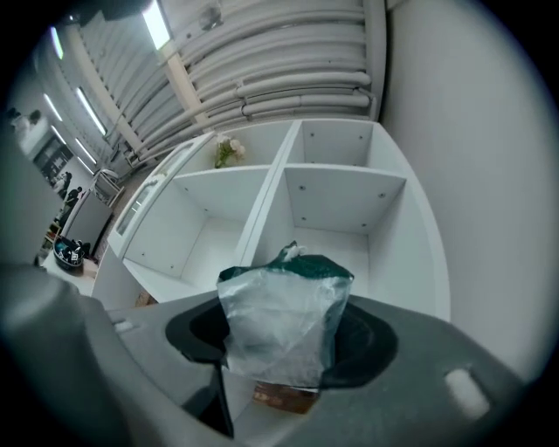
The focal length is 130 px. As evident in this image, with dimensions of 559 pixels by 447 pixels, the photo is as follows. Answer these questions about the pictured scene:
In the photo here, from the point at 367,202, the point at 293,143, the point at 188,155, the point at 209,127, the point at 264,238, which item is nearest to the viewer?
the point at 264,238

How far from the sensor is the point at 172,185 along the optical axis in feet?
1.304

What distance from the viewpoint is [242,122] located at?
111.8 cm

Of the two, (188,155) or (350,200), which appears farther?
(188,155)

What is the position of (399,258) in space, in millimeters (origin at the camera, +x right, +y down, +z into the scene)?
(251, 79, 217)

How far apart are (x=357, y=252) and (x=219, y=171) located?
1.586ft

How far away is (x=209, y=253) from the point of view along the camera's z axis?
0.483 m

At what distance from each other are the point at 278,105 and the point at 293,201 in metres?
1.016

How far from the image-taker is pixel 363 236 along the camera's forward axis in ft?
1.342

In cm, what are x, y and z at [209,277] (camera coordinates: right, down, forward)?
(-26.3, 20.5, 43.1)

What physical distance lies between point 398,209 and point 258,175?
1.119ft

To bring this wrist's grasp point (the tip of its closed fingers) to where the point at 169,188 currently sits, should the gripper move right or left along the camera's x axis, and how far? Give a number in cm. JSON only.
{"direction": "left", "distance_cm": 39.4}

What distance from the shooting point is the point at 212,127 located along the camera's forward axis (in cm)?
120.0

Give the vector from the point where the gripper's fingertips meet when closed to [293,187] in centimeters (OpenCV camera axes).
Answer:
(4.0, -13.7, 20.9)

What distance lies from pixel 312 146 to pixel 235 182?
0.368 metres

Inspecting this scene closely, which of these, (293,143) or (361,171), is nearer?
(361,171)

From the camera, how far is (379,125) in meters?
0.350

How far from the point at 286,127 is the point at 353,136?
0.270 m

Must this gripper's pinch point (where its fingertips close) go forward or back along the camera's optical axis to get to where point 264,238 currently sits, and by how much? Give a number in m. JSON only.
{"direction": "forward", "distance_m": 0.105}

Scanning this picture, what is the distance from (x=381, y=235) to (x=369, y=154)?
320 millimetres

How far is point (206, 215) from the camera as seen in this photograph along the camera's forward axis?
571mm

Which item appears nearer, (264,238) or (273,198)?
(264,238)

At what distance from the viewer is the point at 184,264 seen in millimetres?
471

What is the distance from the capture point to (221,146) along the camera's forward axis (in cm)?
49.0

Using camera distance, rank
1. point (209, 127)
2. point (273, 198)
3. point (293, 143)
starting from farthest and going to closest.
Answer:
point (209, 127), point (293, 143), point (273, 198)

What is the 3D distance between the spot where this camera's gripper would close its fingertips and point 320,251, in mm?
342

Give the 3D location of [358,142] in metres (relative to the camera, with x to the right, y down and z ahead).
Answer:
(0.311, -0.315, 0.436)
